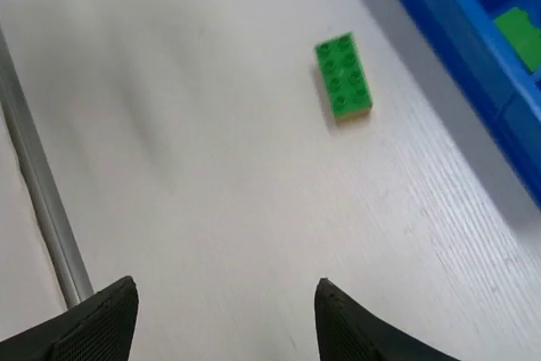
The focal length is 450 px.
Q1. From this photo, how wide is the green brick at (345, 81) in cm?
A1. 3.0cm.

Q2. How long is the green brick at (345, 81) in cm?
A2. 6.6cm.

